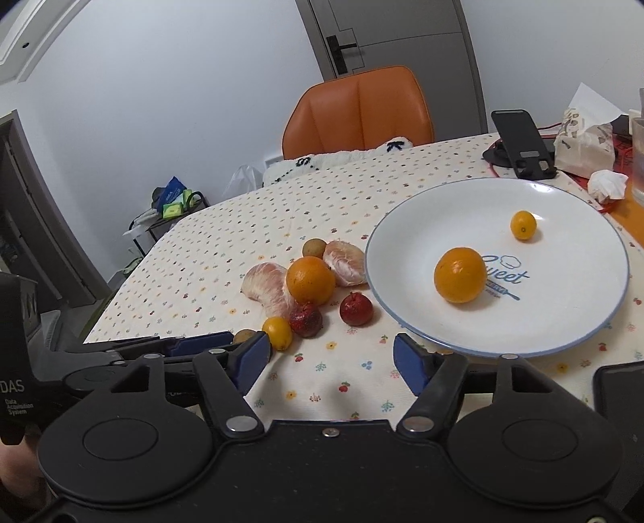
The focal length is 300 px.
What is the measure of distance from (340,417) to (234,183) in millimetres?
1608

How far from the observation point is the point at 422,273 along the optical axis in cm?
23.6

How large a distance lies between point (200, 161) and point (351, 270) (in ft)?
6.145

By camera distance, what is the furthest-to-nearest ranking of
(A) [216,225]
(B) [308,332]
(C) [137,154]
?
(C) [137,154] → (A) [216,225] → (B) [308,332]

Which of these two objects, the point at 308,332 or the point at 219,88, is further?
the point at 219,88

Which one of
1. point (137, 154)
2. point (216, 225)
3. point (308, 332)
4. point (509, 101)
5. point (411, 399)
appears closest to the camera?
point (411, 399)

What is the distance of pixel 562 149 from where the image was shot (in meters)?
0.282

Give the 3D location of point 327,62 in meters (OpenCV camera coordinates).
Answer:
(-0.024, -1.116, 1.378)

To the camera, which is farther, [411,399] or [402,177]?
[402,177]

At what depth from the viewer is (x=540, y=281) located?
18.8 centimetres

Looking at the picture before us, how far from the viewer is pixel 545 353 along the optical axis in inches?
4.52

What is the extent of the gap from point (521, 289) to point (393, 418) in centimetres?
13.0

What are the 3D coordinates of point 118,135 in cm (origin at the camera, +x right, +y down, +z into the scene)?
(-153.0, -93.7, 161.1)

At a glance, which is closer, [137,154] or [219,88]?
[219,88]

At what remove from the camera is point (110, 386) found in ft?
0.200

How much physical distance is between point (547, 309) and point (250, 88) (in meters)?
1.798

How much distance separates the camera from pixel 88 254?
223.2 cm

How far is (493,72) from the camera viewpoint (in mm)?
1142

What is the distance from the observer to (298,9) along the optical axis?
46.80 inches

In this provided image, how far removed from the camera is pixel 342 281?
0.255 metres

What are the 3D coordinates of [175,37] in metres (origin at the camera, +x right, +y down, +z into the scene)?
(-0.949, -1.392, 1.243)

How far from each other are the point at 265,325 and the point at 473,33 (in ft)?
5.904

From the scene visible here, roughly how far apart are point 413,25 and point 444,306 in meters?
1.712
